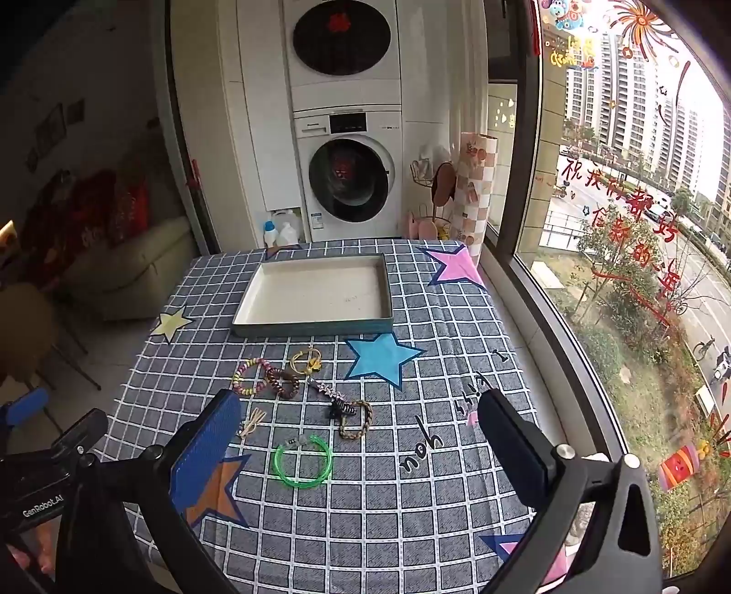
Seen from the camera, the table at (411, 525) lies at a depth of 25.8 cm.
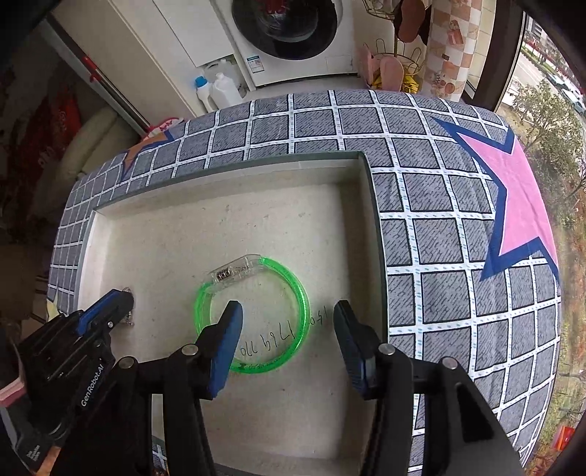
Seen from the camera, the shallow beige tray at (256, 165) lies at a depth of 14.7 cm.
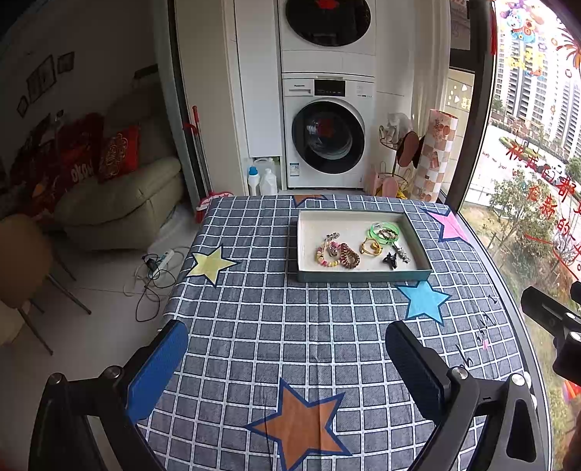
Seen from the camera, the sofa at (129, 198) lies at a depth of 99.5 cm.
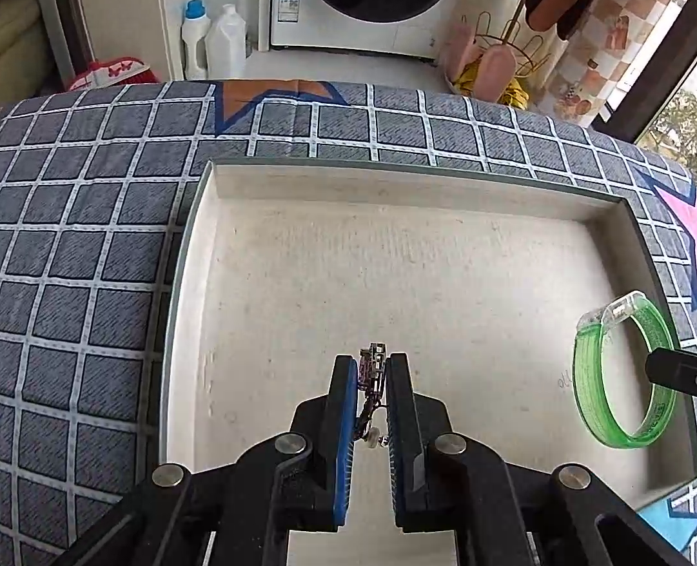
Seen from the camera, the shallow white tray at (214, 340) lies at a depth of 19.5 cm.
